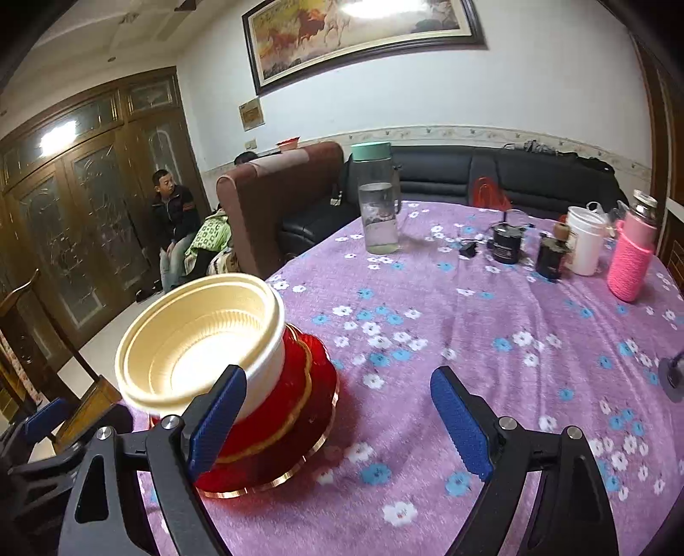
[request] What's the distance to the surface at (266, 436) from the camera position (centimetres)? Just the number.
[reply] 15.5
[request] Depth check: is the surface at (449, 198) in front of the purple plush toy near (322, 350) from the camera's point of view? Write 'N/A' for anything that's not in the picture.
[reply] N/A
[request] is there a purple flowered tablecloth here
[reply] Yes
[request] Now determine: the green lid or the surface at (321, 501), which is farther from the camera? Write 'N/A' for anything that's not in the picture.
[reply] green lid
